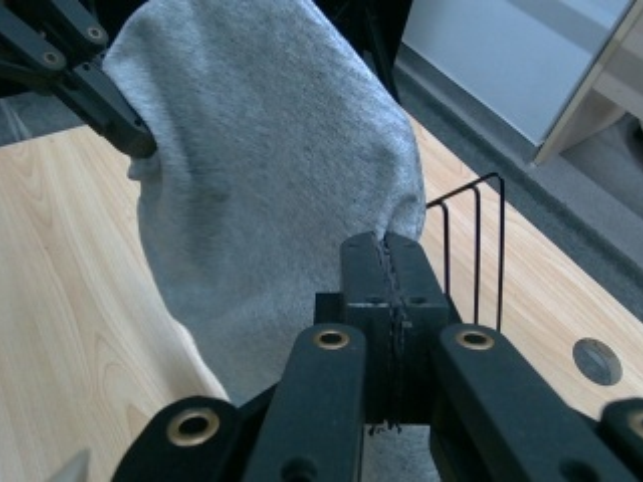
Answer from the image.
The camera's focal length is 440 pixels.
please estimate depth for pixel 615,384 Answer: Its depth is about 16.0 inches.
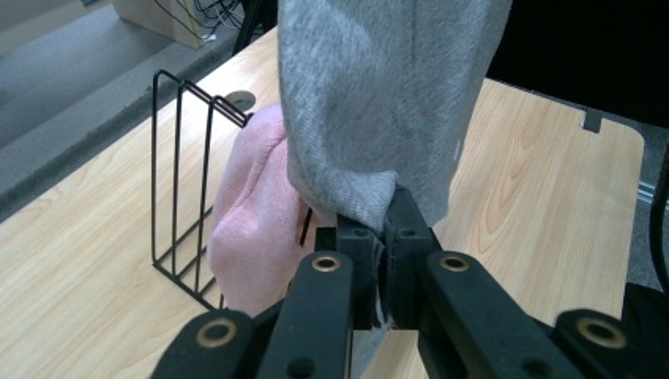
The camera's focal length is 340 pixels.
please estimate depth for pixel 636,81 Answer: Its depth is about 41.1 inches.
